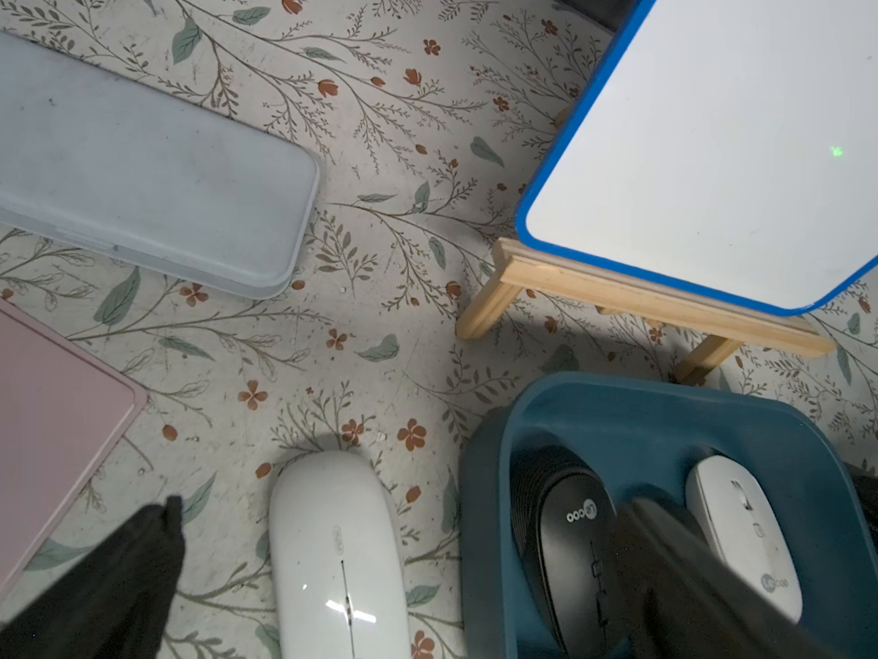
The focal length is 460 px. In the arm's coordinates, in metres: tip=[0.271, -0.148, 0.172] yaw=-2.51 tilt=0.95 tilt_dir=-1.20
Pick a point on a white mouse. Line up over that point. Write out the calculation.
White mouse: pixel (339, 565)
Where the gripper would land: (290, 507)
Offset right in the image ≈ 0.022 m
Offset up in the image ≈ -0.021 m
Image right, in the arm's axes = (cos(yaw), sin(yaw)) = (cos(-2.51), sin(-2.51)) = (-0.807, -0.590)
Image up, in the arm's axes = (-sin(yaw), cos(yaw)) = (0.590, -0.807)
Move = offset right * image right + offset up * image up = 0.022 * (-0.807, -0.590) + (-0.021) * (0.590, -0.807) = (-0.030, 0.004) m
Goal = tip + move = (0.271, -0.148) + (-0.030, 0.004) = (0.241, -0.144) m
Length of the move = sqrt((-0.030)^2 + 0.004^2) = 0.030 m
Lined up to begin with (within 0.02 m)? 0.030 >= 0.02, so no
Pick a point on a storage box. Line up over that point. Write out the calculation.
Storage box: pixel (658, 400)
Where the gripper would land: (290, 507)
Offset right in the image ≈ 0.202 m
Offset up in the image ≈ 0.051 m
Image right, in the arm's axes = (cos(yaw), sin(yaw)) = (cos(-2.51), sin(-2.51)) = (-0.807, -0.590)
Image up, in the arm's axes = (-sin(yaw), cos(yaw)) = (0.590, -0.807)
Move = offset right * image right + offset up * image up = 0.202 * (-0.807, -0.590) + 0.051 * (0.590, -0.807) = (-0.133, -0.160) m
Goal = tip + move = (0.271, -0.148) + (-0.133, -0.160) = (0.138, -0.308) m
Length of the move = sqrt((-0.133)^2 + (-0.160)^2) = 0.208 m
Lined up to begin with (within 0.02 m)? 0.208 >= 0.02, so no
